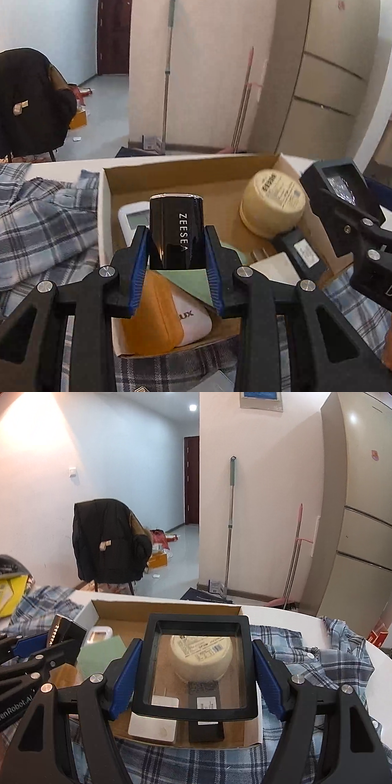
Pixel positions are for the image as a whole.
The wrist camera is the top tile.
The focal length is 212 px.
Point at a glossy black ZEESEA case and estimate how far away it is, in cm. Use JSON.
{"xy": [175, 233], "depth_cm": 10.6}
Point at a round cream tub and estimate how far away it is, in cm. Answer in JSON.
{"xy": [273, 207], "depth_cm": 19.1}
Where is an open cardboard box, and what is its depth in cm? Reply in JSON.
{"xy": [193, 175], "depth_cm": 25.8}
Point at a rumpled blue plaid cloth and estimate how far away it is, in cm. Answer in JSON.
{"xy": [3, 237], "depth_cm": 16.3}
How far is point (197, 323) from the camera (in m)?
0.13
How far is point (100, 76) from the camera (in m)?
3.65
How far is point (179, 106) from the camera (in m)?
1.45
